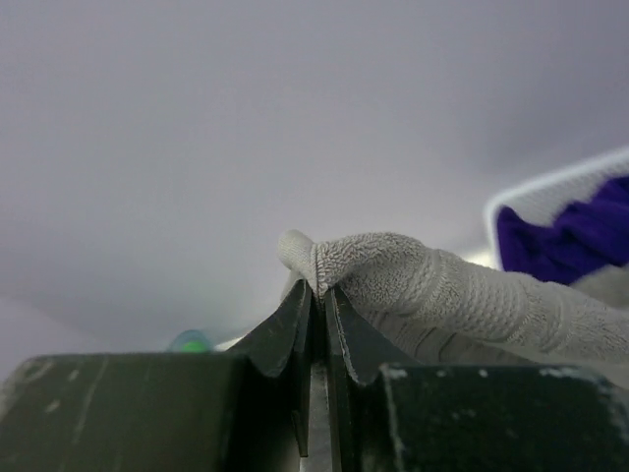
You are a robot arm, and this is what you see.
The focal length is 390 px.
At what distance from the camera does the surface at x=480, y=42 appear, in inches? ~16.6 in
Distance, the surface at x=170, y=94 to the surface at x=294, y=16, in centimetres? ~18.2 cm
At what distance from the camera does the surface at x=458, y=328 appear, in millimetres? ~147 mm
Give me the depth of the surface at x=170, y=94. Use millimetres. ~475 mm
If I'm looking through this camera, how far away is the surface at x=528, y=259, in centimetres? ~52.3 cm
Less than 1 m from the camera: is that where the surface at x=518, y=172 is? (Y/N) Y
